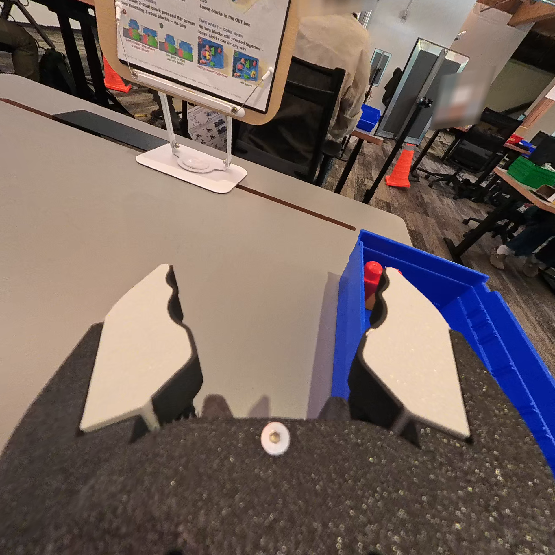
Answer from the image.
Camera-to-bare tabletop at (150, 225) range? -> 0.40 m.
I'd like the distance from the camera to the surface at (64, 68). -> The camera is 1.96 m from the surface at (64, 68).
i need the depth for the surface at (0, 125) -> Maybe 0.48 m.
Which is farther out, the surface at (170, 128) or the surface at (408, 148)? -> The surface at (408, 148) is deeper.
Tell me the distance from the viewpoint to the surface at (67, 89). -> It's roughly 2.05 m from the lens.
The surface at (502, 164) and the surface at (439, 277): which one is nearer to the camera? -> The surface at (439, 277) is in front.
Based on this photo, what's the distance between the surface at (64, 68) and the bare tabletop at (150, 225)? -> About 2.78 m apart.
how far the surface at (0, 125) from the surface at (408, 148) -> That's roughly 3.67 m.
